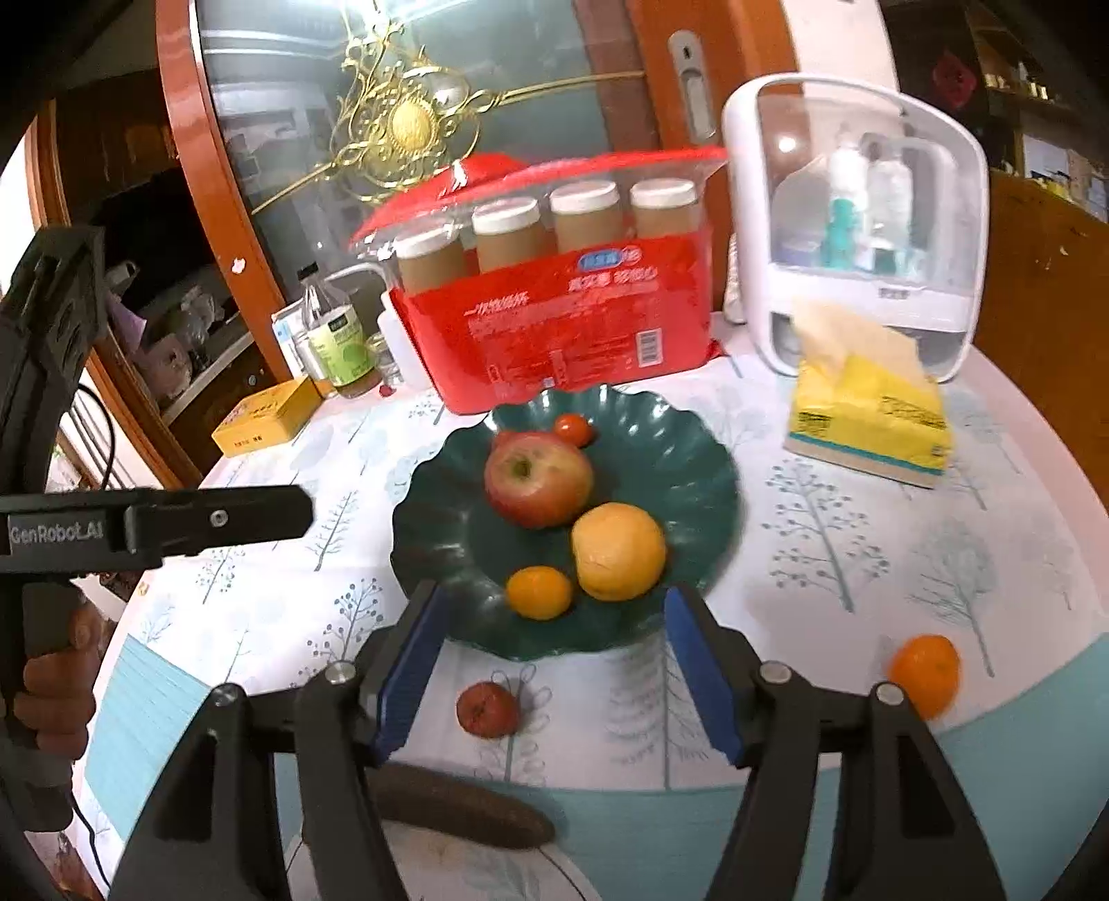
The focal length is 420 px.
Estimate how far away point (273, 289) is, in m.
0.520
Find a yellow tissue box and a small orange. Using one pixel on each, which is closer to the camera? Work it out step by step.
Yellow tissue box: at (267, 417), depth ≈ 47.3 cm
Small orange: at (537, 592), depth ≈ 22.5 cm
Comparison: 22.5 < 47.3
Closer: small orange
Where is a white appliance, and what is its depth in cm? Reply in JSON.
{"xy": [795, 242], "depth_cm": 27.9}
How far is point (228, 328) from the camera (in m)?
1.199
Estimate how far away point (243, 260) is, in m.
0.478
